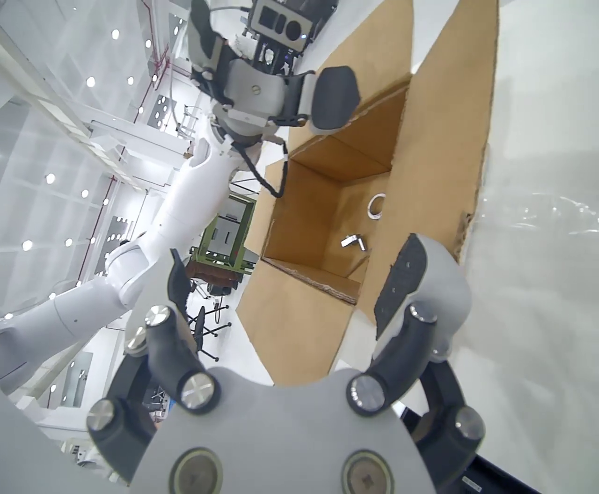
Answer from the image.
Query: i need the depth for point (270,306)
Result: 35.0 cm.
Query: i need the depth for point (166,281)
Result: 9.4 cm.
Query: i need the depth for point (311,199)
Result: 54.1 cm.
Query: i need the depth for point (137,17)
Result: 432.7 cm.
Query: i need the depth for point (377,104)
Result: 24.6 cm.
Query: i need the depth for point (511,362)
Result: 20.6 cm.
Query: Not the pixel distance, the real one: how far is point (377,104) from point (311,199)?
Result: 30.4 cm.
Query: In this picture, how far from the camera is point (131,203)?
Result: 576.5 cm.
